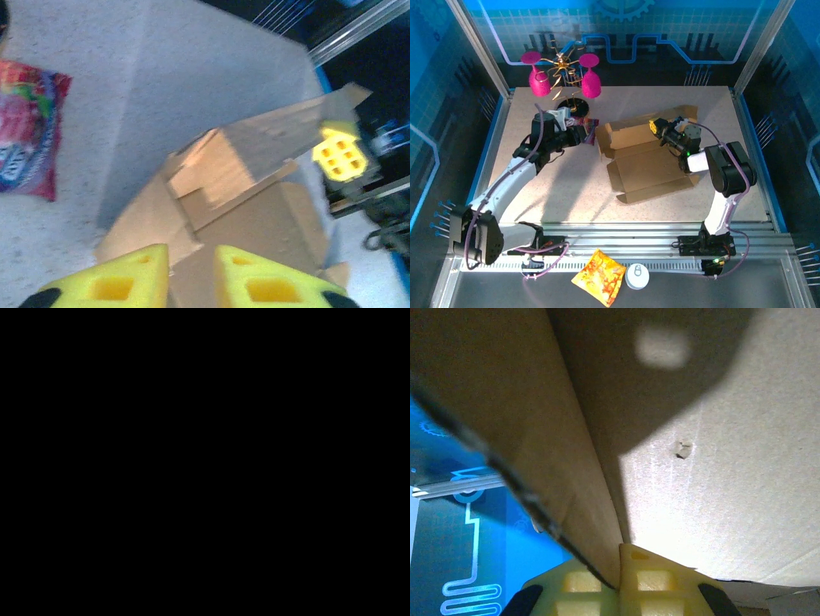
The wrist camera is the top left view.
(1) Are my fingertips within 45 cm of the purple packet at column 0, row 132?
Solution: yes
